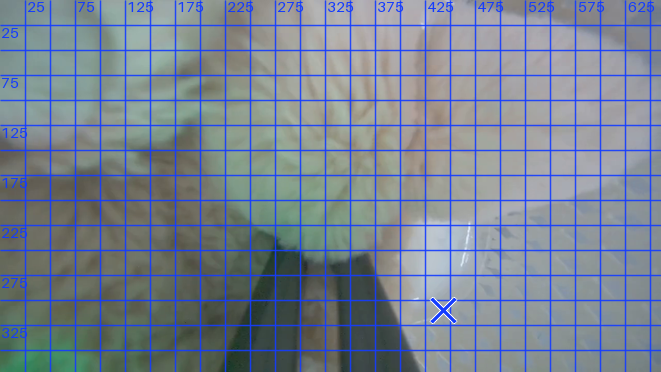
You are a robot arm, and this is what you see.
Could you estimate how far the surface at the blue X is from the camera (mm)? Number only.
190

